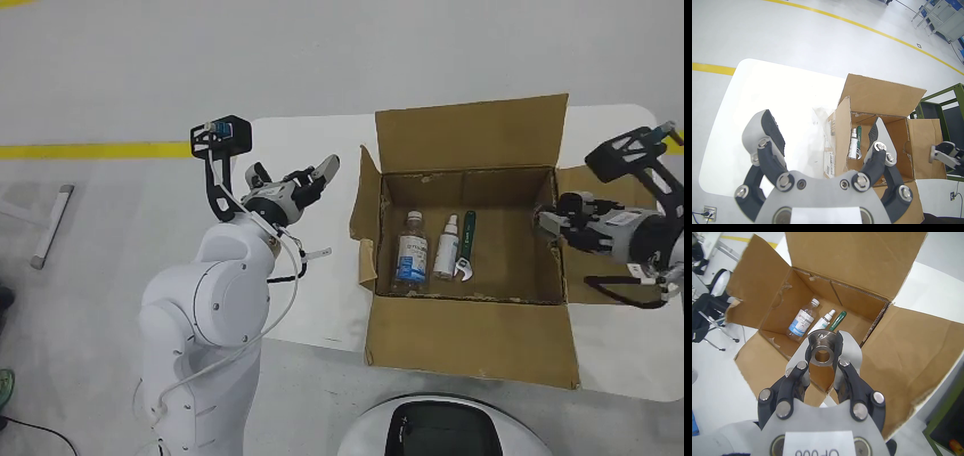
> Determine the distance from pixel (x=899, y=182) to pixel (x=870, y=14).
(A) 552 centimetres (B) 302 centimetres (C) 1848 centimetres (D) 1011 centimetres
(B)
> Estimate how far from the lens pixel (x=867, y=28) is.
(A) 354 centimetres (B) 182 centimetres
(B)
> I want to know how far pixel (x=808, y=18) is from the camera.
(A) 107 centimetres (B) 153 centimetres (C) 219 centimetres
(B)
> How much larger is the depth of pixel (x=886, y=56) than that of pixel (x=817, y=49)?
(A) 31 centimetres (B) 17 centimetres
(A)
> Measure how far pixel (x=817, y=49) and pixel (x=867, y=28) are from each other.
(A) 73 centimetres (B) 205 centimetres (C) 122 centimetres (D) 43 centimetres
(C)
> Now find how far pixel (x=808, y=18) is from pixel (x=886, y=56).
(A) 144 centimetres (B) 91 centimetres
(A)
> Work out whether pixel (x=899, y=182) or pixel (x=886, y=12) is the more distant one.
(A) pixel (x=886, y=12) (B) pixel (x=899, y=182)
(A)
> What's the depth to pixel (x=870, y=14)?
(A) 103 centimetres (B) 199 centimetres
(B)
